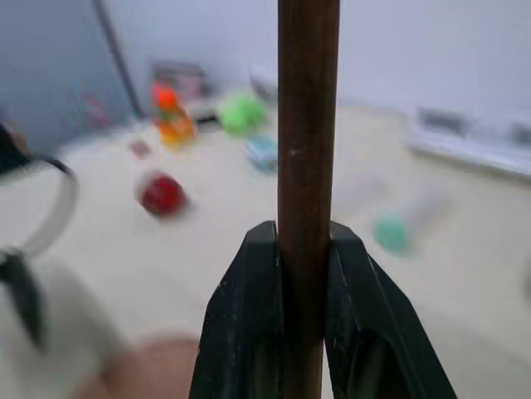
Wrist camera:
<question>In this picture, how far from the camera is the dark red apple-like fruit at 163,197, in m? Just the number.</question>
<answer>0.409</answer>
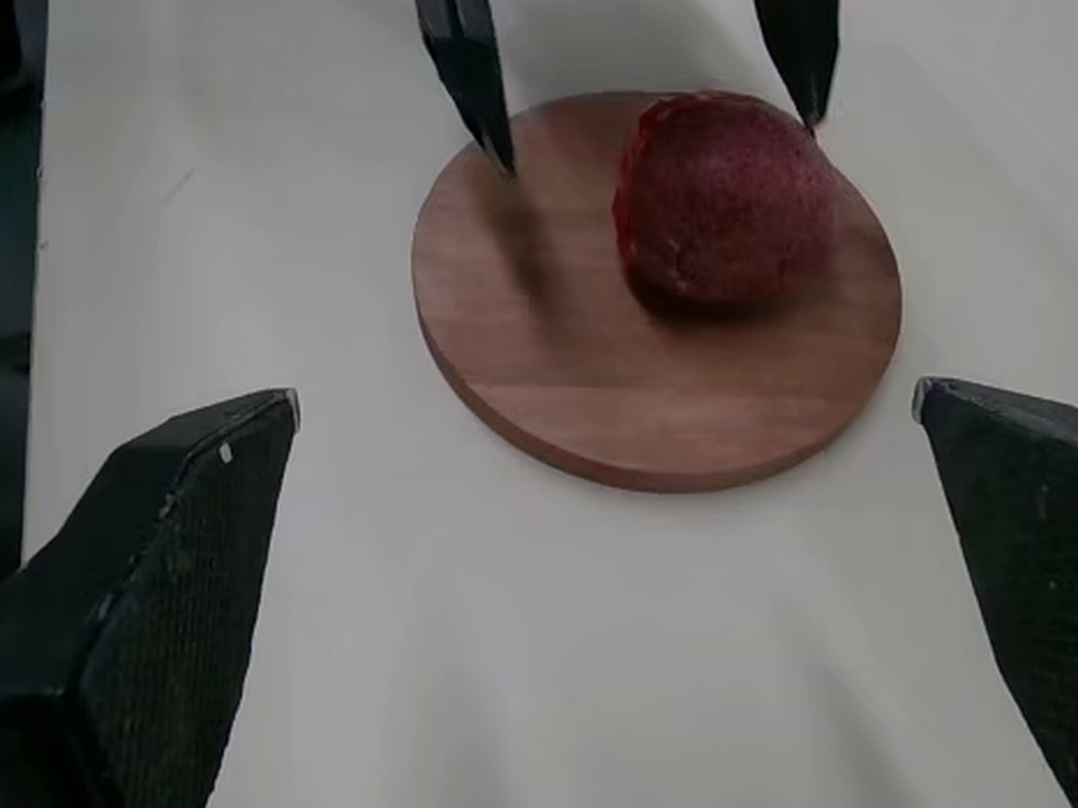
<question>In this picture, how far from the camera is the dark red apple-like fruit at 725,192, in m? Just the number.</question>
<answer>0.218</answer>
